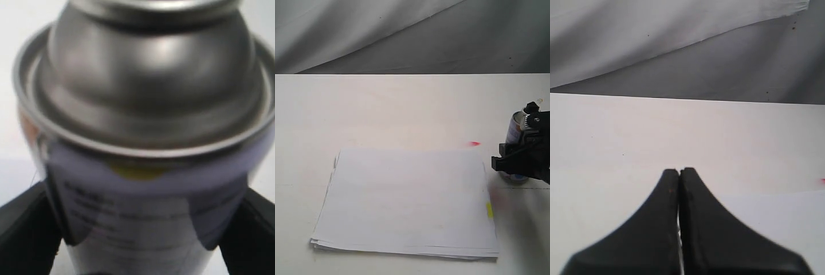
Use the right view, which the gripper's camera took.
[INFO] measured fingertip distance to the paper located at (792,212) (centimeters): 38.5
